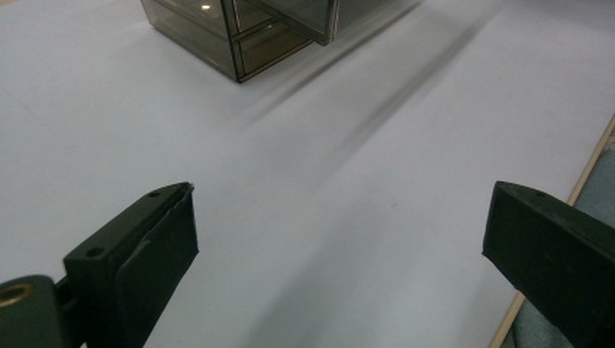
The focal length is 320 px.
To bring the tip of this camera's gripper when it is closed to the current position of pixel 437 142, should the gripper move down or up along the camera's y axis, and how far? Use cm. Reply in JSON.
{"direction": "up", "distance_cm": 2.7}

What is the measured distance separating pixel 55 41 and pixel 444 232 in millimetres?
356

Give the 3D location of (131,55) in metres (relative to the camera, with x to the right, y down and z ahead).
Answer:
(-0.151, -0.102, 0.270)

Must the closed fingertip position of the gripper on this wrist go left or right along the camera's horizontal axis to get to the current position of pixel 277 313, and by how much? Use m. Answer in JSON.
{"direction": "left", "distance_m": 0.024}

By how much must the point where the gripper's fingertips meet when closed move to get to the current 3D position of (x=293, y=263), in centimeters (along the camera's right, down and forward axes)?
(-1.7, 3.9, 4.8)

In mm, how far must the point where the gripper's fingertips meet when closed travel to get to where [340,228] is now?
65

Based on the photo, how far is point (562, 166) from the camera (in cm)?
20.0

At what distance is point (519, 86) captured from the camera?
24.9 cm

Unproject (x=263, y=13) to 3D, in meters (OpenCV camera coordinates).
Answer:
(-0.031, -0.115, 0.225)

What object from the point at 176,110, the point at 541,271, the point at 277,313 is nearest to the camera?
the point at 541,271

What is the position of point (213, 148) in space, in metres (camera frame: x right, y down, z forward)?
(-0.061, -0.016, 0.207)

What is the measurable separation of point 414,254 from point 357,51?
0.616 ft

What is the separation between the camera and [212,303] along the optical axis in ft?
0.49

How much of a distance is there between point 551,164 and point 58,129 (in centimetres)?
33.2

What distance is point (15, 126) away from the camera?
0.712 ft

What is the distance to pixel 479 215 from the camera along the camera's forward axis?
7.01 inches

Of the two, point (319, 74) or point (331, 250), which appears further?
point (319, 74)

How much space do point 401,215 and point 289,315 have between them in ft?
0.27

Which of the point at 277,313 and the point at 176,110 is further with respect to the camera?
the point at 176,110

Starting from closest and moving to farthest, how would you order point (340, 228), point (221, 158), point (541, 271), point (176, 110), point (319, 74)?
point (541, 271) → point (340, 228) → point (221, 158) → point (176, 110) → point (319, 74)

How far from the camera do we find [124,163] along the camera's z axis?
19.9 cm

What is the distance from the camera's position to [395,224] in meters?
0.17

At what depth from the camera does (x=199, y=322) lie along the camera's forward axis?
0.14 meters

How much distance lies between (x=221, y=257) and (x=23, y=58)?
26.2 centimetres

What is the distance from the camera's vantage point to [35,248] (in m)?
0.16

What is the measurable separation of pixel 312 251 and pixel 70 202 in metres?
0.14
